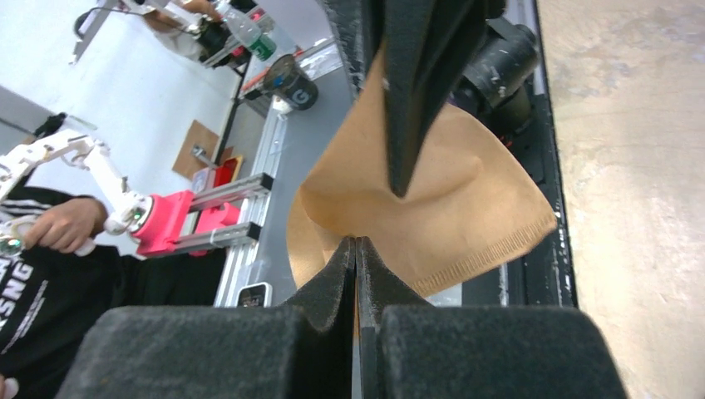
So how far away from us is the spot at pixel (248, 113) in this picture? The spot at pixel (248, 113) sits about 2.924 meters away.
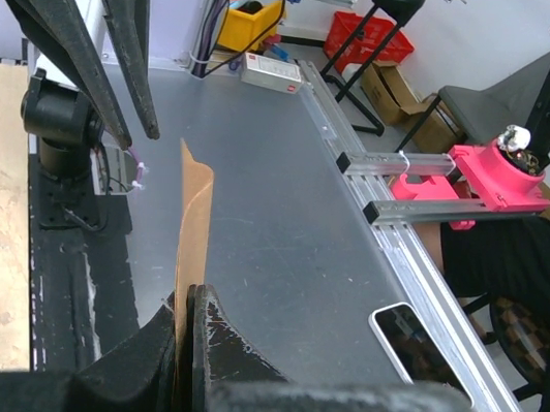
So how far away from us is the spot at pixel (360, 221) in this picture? The spot at pixel (360, 221) sits about 0.738 meters away.
